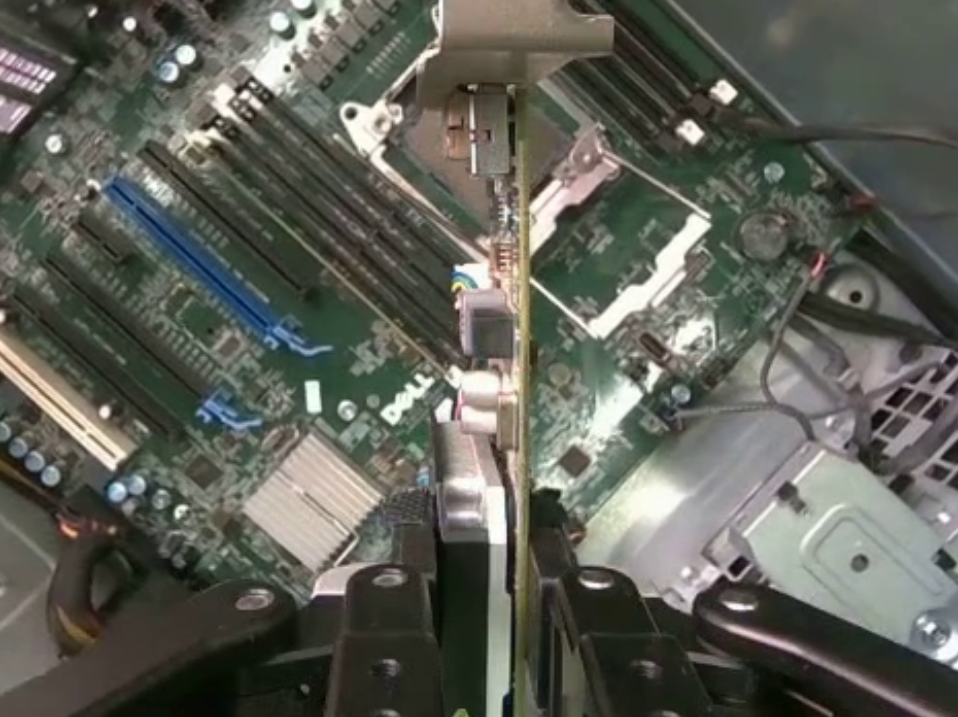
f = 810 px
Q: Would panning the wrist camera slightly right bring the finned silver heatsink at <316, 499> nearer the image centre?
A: no
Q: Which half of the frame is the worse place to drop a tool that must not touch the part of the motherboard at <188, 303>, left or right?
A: left
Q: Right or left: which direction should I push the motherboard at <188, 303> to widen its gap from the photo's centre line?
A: left
